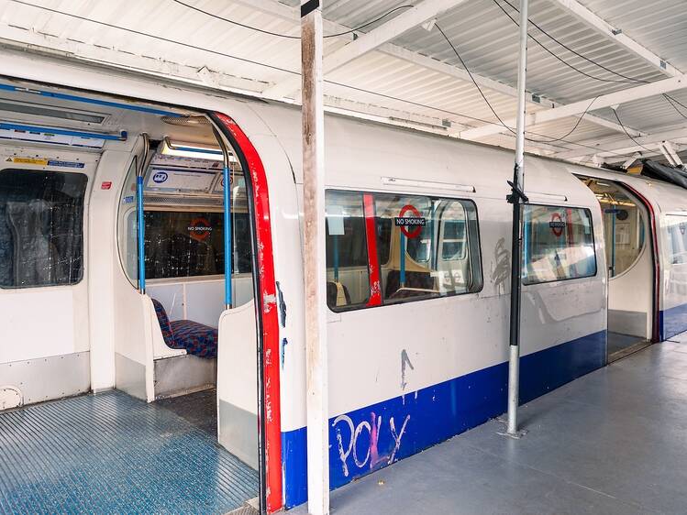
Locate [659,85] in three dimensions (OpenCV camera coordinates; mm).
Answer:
(3627, -1971, 5789)

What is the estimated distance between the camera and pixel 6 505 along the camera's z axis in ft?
9.02

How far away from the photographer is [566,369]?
5.07m

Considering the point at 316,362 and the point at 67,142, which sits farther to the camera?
the point at 67,142

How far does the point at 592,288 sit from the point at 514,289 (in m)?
2.10

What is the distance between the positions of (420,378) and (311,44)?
7.16ft

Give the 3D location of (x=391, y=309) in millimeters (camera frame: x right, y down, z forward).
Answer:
(303, 329, 3205)

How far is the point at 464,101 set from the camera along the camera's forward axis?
25.6 feet

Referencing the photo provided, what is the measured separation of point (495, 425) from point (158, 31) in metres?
4.88

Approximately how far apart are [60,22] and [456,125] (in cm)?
646

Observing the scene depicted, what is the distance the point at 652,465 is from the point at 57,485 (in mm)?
3785

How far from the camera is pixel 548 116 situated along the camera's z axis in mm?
7202

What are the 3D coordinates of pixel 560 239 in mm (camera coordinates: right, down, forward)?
(2135, -176, 4959)

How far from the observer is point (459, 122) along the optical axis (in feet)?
30.2

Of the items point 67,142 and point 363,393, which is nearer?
point 363,393

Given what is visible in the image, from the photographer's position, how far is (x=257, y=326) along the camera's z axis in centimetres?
267

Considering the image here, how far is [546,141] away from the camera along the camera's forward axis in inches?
410

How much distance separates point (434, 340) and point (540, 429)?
1.32m

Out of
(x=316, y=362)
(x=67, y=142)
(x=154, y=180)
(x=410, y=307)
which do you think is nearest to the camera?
(x=316, y=362)

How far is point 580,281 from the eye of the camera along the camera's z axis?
515 cm

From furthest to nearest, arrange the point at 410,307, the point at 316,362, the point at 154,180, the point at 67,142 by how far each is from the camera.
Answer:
1. the point at 154,180
2. the point at 67,142
3. the point at 410,307
4. the point at 316,362

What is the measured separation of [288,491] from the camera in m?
2.73

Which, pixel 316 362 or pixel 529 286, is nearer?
pixel 316 362
